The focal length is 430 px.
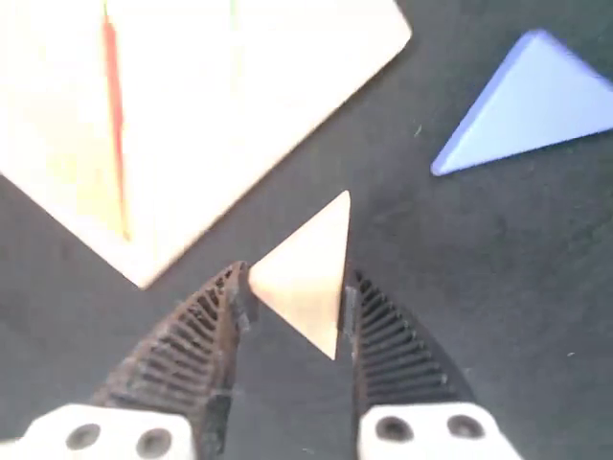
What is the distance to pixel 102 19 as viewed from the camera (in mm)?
131

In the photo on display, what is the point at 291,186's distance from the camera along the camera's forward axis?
0.502ft

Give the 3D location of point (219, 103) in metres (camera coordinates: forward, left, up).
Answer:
(0.141, 0.026, 0.039)

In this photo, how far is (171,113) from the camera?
5.57 inches

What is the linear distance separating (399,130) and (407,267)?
0.053 metres

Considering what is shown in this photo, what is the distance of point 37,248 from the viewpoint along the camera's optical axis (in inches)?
6.30

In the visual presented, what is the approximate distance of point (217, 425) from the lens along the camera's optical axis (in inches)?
3.44

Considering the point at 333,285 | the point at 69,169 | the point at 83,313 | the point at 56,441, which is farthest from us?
the point at 83,313

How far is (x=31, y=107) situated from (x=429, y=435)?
5.74 inches

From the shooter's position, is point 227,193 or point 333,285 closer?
point 333,285

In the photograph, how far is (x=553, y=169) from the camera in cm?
15.4

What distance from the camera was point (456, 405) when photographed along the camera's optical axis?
0.258 feet

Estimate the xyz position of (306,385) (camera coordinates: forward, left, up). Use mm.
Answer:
(187, -3, -70)

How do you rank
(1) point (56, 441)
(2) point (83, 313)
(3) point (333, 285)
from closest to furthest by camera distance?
(1) point (56, 441) → (3) point (333, 285) → (2) point (83, 313)

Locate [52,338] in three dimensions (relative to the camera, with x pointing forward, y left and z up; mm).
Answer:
(175, 100, -46)

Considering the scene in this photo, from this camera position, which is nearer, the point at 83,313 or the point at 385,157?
the point at 385,157

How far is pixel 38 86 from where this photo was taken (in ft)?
0.450

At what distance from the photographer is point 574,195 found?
158 millimetres

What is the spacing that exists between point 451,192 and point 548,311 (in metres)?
0.069

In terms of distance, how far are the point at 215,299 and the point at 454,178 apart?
9.4 centimetres

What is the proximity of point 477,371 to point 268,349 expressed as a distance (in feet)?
0.293

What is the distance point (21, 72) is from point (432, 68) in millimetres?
129

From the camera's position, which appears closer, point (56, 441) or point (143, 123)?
point (56, 441)
